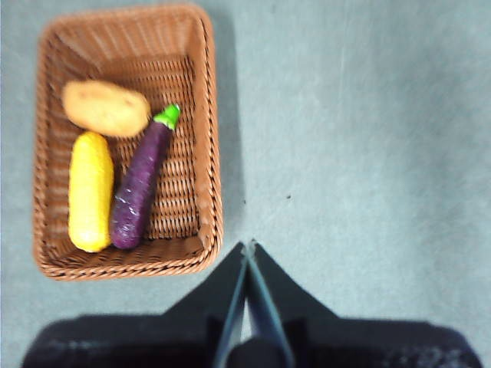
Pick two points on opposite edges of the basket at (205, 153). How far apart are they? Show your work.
Actual size ≈ 19.1 cm
Edge pixels: (35, 145), (217, 137)
Size in pixels = √((217 - 35)² + (145 - 137)²) = 182 px
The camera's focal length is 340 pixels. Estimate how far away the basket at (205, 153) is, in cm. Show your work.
Distance from the camera = focal length · actual size / size in pixels = 340 · 19.1 / 182 = 35.7 cm
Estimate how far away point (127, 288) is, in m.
0.40
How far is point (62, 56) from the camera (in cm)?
38.6
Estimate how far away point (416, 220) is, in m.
0.40
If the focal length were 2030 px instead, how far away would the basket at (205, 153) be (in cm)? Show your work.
Distance from the camera = focal length · actual size / size in pixels = 2030 · 19.1 / 182 = 213.0 cm
